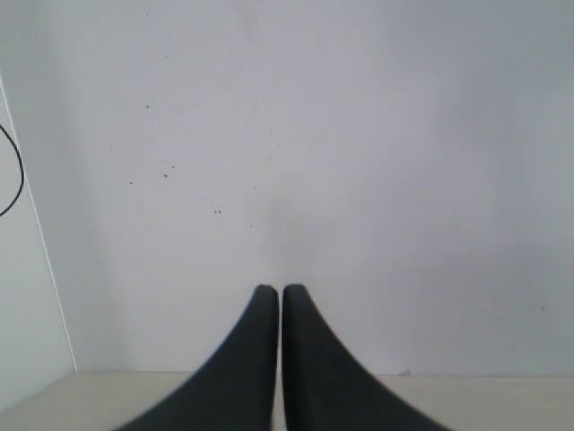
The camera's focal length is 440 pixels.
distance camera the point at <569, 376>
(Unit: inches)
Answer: ~24.2 inches
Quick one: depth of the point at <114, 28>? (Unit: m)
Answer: ~0.751 meters
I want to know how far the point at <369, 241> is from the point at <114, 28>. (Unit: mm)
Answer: ~550 millimeters
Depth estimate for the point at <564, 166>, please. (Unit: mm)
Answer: ~558 millimeters
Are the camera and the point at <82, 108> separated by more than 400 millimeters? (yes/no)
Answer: yes
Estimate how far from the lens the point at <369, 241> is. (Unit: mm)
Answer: ~680 millimeters
